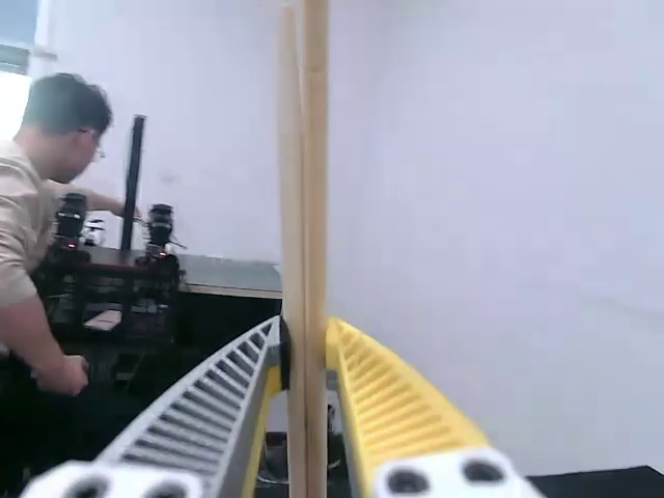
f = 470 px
**Which object, the point at 502,160 or the point at 241,56, has more distance to the camera?**
The point at 241,56

**Would you say the point at 559,229 is behind the point at 466,461, depth-wise, from the camera's view?**
Yes

**How far away does the point at 413,340 sit from the point where this was shot?**
4.4 feet

